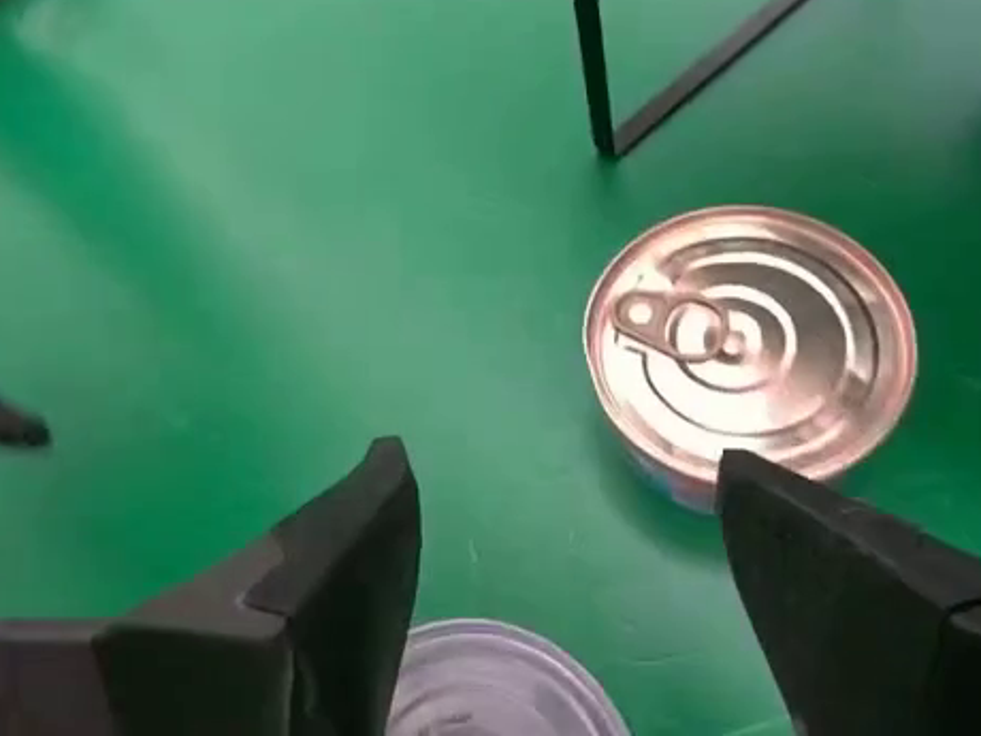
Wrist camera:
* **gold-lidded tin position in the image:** (751, 350)
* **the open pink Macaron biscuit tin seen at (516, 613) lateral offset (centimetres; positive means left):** No open pink Macaron biscuit tin in view.
